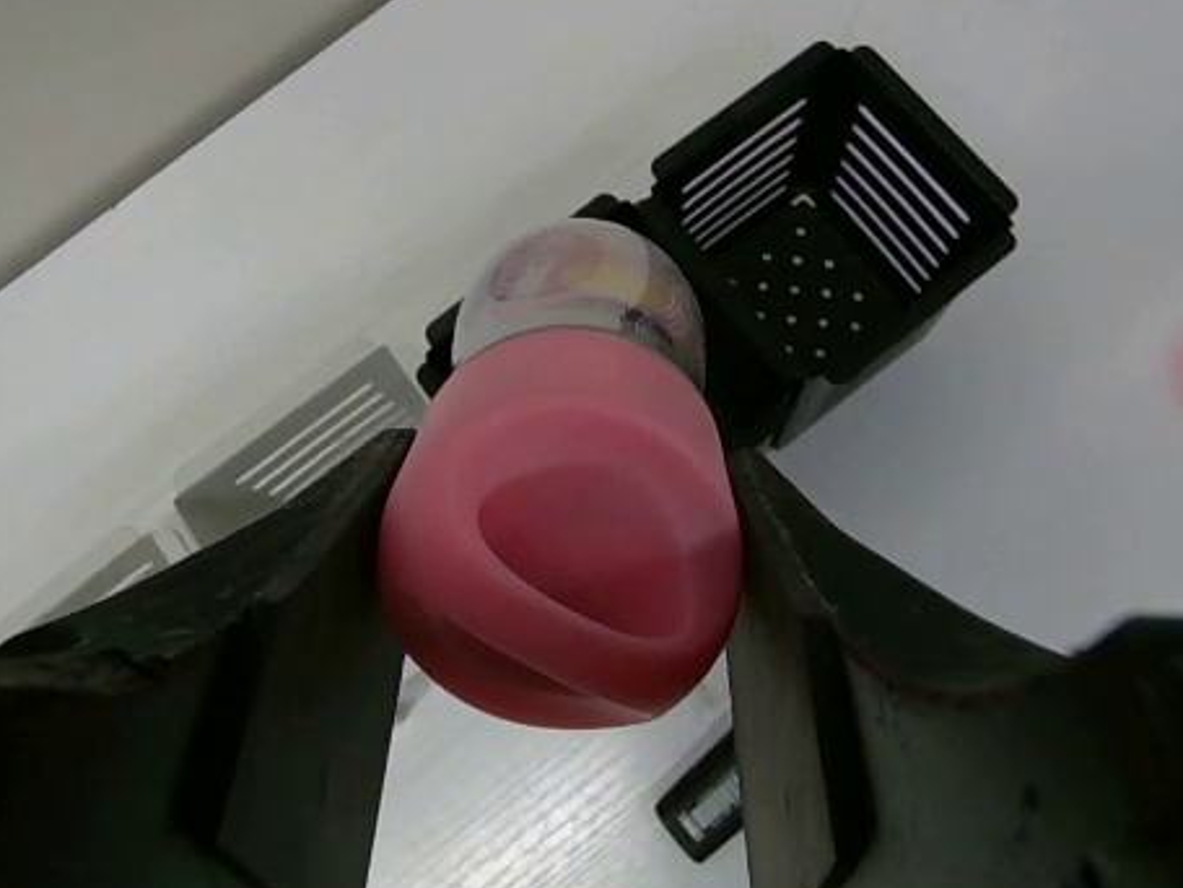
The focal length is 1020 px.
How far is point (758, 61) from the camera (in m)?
0.428
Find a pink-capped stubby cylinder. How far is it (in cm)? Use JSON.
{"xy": [559, 551], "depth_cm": 11.4}
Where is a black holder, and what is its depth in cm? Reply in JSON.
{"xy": [831, 227], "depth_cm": 39.7}
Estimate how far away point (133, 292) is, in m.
0.422
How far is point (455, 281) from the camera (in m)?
0.412
